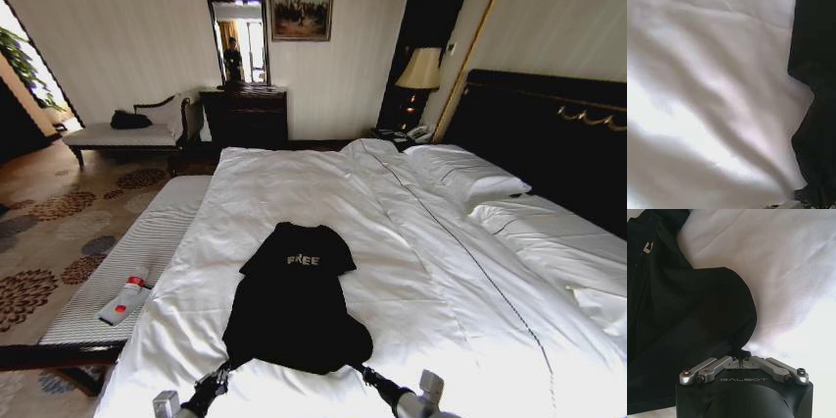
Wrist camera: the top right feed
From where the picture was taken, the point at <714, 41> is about 28.0 centimetres away.
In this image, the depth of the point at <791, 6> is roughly 33.3 centimetres.
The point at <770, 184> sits 20.4 centimetres from the camera.
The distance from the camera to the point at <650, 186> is 19.4 centimetres.
